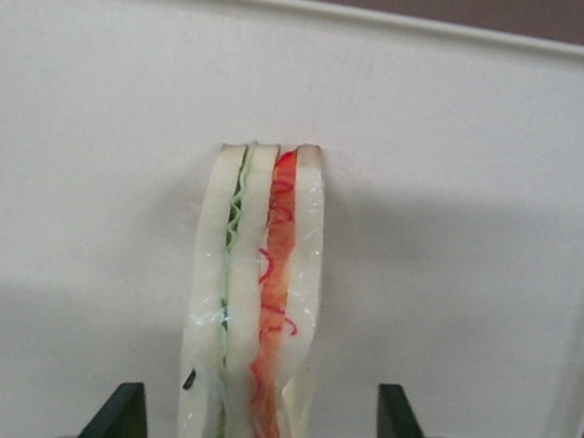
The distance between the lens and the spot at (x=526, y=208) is 24.1 cm.
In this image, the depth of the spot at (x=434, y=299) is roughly 25.0 cm.
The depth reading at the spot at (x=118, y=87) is 22.4 cm.
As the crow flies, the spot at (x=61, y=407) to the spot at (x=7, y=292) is 6.7 cm.
